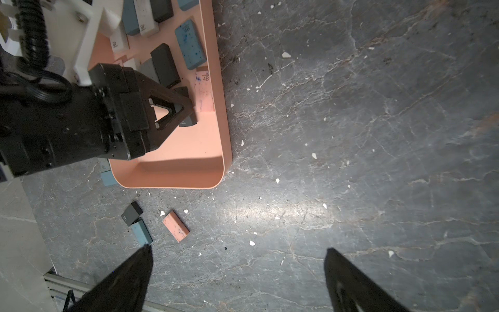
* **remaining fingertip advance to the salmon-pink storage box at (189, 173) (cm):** 16
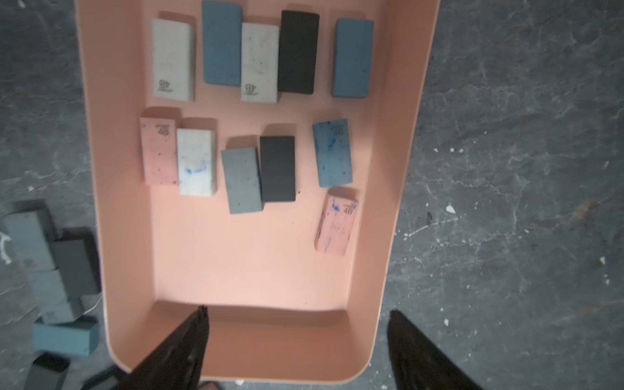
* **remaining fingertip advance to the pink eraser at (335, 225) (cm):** 8
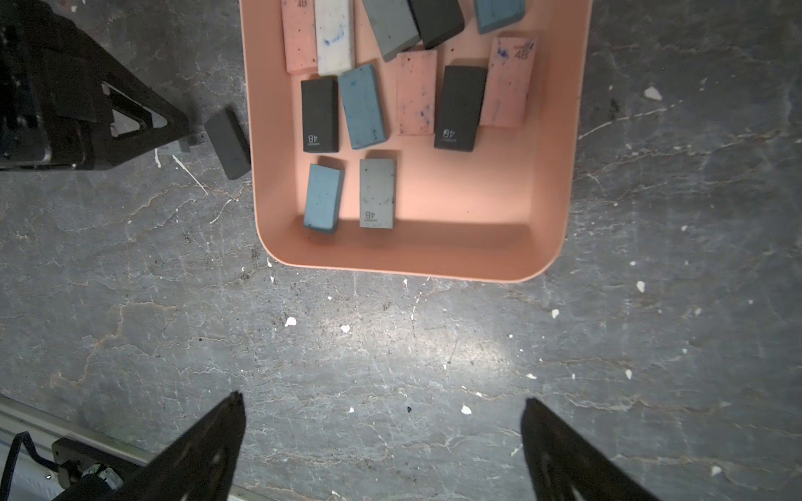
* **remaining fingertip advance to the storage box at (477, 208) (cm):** 12
